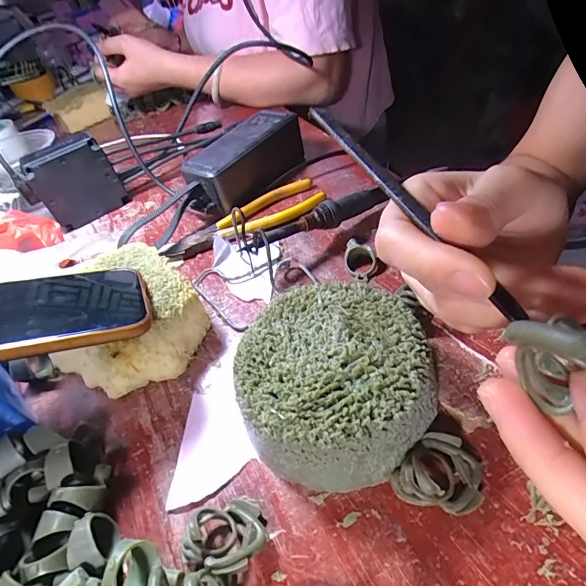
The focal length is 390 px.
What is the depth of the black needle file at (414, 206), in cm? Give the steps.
Edges: (312, 107), (522, 320)
Real size across the line of sight: about 12.4 cm
Size in the image = sqrt((522 - 312)^2 + (320 - 107)^2) = 299 px
Depth = focal length * real size / size in the image = 390 * 12.4 / 299 = 16.2 cm
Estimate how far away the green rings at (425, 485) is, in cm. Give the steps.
Edges: (390, 477), (483, 477)
Real size across the line of sight: about 4.3 cm
Size in the image = 483 - 390 = 93 px
Depth = focal length * real size / size in the image = 390 * 4.3 / 93 = 18.0 cm
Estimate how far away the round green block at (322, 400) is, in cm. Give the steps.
Edges: (334, 283), (334, 492)
Real size across the line of sight: about 11.4 cm
Size in the image = 492 - 283 = 209 px
Depth = focal length * real size / size in the image = 390 * 11.4 / 209 = 21.3 cm
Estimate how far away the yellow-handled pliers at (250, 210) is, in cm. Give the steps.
Edges: (166, 257), (321, 191)
Real size across the line of sight: about 15.8 cm
Size in the image = sqrt((321 - 166)^2 + (257 - 191)^2) = 168 px
Depth = focal length * real size / size in the image = 390 * 15.8 / 168 = 36.7 cm
